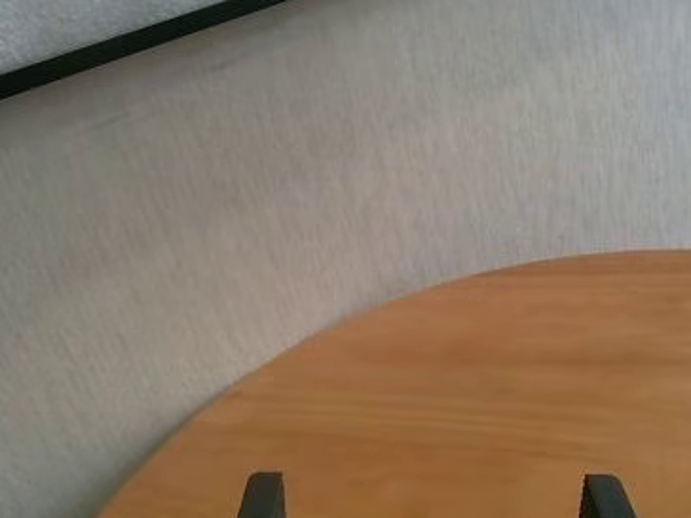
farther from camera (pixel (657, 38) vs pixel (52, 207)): Pixel (657, 38).
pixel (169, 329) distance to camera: 0.511 m.
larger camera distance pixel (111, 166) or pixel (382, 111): Pixel (382, 111).
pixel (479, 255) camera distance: 0.671 m.
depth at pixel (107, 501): 0.510 m.
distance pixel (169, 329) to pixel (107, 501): 0.127 m.
